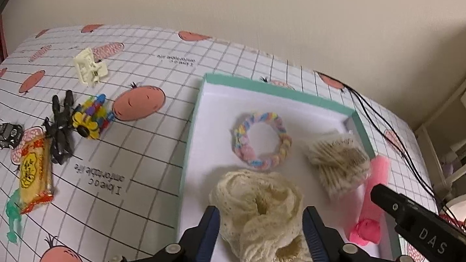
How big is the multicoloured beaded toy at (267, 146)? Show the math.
Real size ≈ 5.8 cm
Endpoints: (245, 121), (281, 162)
Size in the image = √((281 - 245)² + (162 - 121)²) = 55 px
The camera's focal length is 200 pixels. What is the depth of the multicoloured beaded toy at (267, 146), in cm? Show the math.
Distance from the camera = focal length × real size / size in the image = 200 × 5.8 / 55 = 21.1 cm
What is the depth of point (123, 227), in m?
0.135
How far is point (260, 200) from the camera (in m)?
0.156
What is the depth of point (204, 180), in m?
0.180
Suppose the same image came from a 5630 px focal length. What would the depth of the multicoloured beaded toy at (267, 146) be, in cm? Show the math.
Distance from the camera = focal length × real size / size in the image = 5630 × 5.8 / 55 = 593.7 cm
